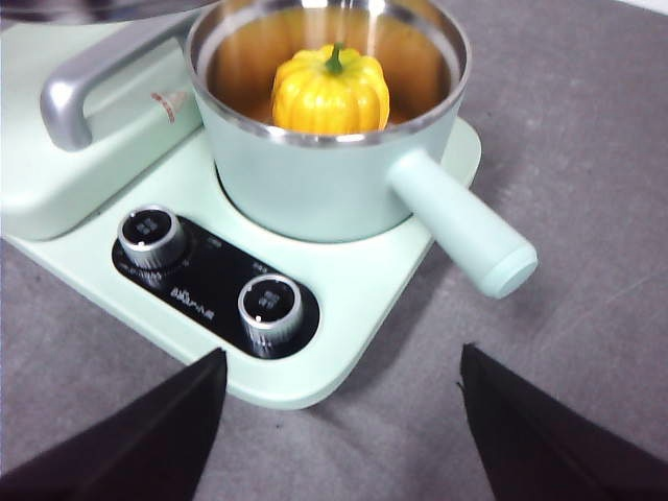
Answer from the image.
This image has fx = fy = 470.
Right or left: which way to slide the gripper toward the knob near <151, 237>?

left

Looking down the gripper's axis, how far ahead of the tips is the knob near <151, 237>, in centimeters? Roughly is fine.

14

